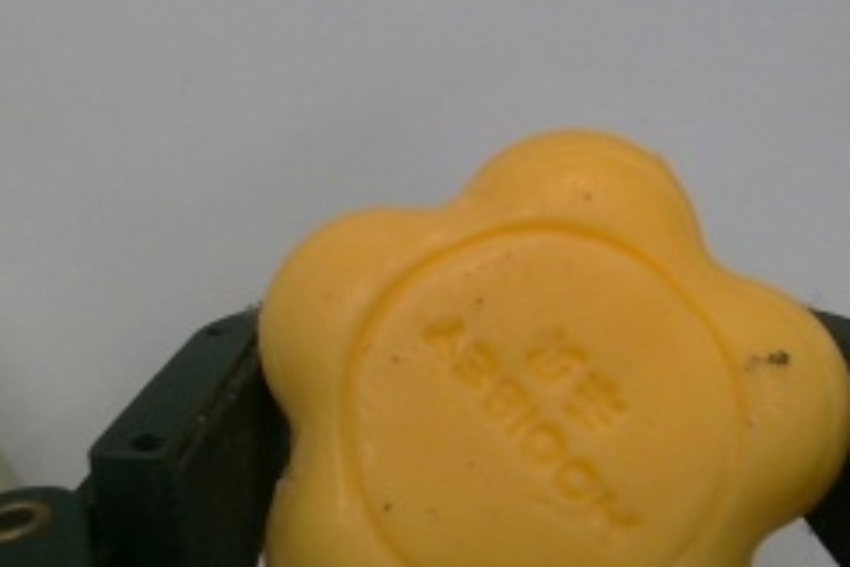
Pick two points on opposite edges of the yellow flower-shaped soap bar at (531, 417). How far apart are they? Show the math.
True size ≈ 5.8 cm
Edges: (263, 349), (823, 492)
Size in the image = √((823 - 263)² + (492 - 349)²) = 578 px
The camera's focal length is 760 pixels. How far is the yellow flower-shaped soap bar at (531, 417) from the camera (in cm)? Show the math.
Distance from the camera = focal length × true size / size in the image = 760 × 5.8 / 578 = 7.6 cm
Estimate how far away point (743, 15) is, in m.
0.235
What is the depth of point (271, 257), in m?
0.196
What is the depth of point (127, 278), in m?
0.195
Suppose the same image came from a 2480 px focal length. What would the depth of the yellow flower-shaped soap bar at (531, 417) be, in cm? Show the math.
Distance from the camera = focal length × true size / size in the image = 2480 × 5.8 / 578 = 24.9 cm
